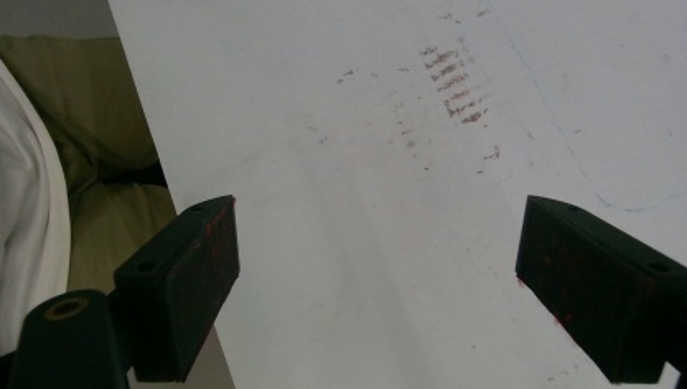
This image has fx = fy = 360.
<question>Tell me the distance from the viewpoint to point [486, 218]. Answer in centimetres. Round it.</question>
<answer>around 25 centimetres</answer>
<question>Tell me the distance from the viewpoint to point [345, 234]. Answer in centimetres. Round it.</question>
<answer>around 24 centimetres</answer>
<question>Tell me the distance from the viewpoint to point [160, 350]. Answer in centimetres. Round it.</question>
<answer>around 7 centimetres</answer>
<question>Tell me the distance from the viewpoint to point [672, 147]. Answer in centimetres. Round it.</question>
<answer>around 26 centimetres</answer>
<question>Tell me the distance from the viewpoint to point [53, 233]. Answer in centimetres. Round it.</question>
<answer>around 34 centimetres</answer>
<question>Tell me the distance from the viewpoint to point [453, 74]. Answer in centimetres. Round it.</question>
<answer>around 27 centimetres</answer>
